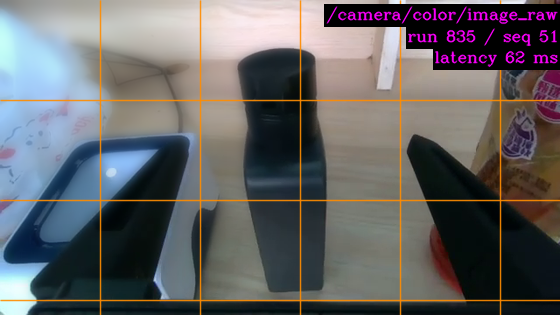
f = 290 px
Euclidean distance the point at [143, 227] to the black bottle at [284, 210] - 0.062 m
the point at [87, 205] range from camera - 0.178 m
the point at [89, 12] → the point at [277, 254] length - 0.622 m
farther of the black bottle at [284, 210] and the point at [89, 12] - The point at [89, 12]
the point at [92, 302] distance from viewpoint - 0.056 m
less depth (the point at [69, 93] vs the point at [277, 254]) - The point at [277, 254]
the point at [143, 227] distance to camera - 0.081 m
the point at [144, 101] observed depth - 0.413 m
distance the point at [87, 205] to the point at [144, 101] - 0.270 m
